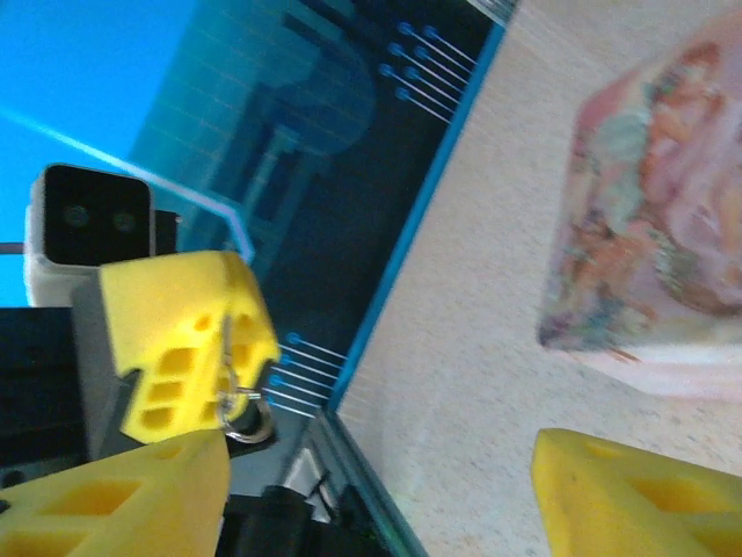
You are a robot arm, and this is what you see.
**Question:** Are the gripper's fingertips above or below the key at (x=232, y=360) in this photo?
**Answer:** Below

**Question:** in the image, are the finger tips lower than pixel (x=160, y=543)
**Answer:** No

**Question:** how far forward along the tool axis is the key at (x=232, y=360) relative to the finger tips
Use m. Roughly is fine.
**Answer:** 0.05 meters

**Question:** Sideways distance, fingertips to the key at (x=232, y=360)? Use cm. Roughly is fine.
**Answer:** Left by 5 centimeters

